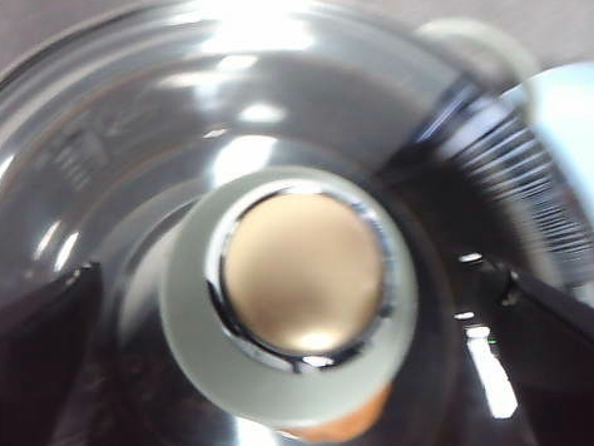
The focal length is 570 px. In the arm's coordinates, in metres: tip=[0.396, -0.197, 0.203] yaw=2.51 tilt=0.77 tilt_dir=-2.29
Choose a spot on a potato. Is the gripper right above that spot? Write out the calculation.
Potato: pixel (346, 431)
Going straight down, the gripper lands at: (290, 277)
Offset right in the image ~ 0.018 m
Offset up in the image ~ -0.033 m
Image right, in the arm's axes = (cos(yaw), sin(yaw)) = (cos(2.51), sin(2.51)) = (-0.807, 0.590)
Image up, in the arm's axes = (-sin(yaw), cos(yaw)) = (-0.590, -0.807)
Move = offset right * image right + offset up * image up = 0.018 * (-0.807, 0.590) + (-0.033) * (-0.590, -0.807) = (0.005, 0.037) m
Target = tip + move = (0.396, -0.197) + (0.005, 0.037) = (0.401, -0.160) m
Length of the move = sqrt(0.005**2 + 0.037**2) = 0.037 m
Lined up (within 0.02 m)? 0.037 >= 0.02, so no
